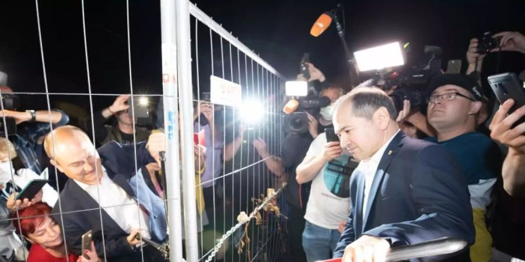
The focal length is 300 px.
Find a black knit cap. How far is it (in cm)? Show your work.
Position in the image: (457, 82)
Opposite edges: (430, 81), (482, 89)
Span in pixels = √((482 − 430)² + (89 − 81)²) = 53 px
Real span ≈ 21.2 cm
Depth = focal length × real span ÷ span in pixels = 300 × 21.2 ÷ 53 = 120.0 cm
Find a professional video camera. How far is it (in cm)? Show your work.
Position in the image: (411, 79)
Opposite edges: (389, 95), (441, 52)
Span in pixels = √((441 − 389)² + (95 − 52)²) = 67 px
Real span ≈ 30.4 cm
Depth = focal length × real span ÷ span in pixels = 300 × 30.4 ÷ 67 = 136.1 cm
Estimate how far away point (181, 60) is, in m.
0.854
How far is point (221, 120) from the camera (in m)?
1.840
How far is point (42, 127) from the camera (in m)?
1.242
